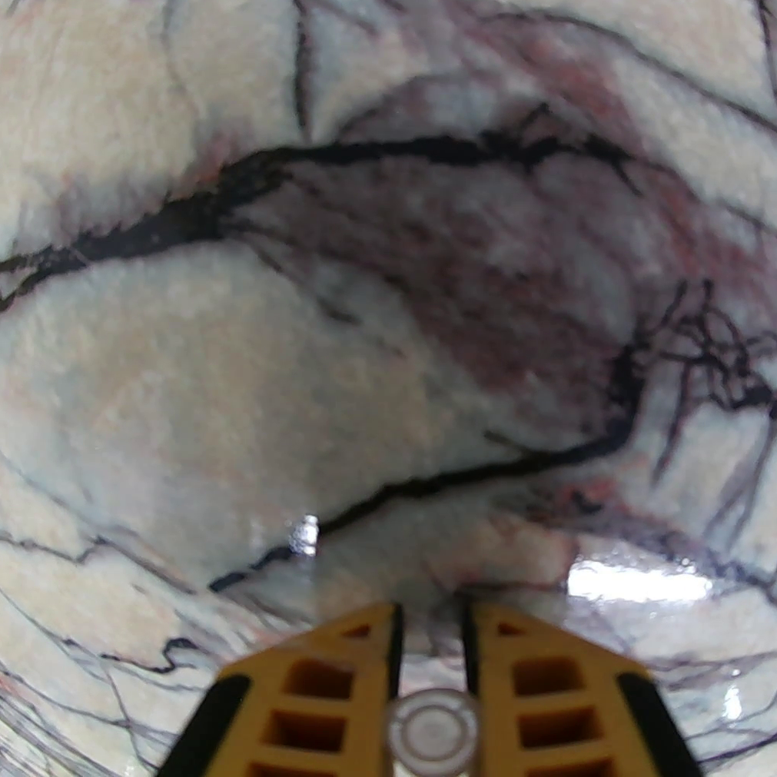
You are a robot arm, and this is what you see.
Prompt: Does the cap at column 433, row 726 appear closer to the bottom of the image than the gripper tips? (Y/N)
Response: Y

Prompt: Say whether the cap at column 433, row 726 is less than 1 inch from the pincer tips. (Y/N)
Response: N

